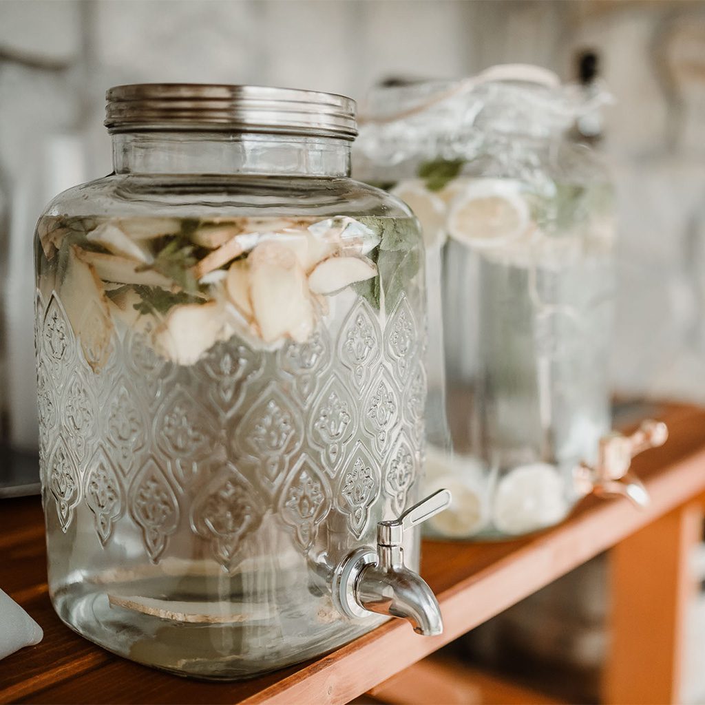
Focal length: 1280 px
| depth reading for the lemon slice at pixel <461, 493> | 75.4cm |
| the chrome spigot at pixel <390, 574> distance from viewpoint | 57.2cm |
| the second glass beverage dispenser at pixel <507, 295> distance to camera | 75.0cm |
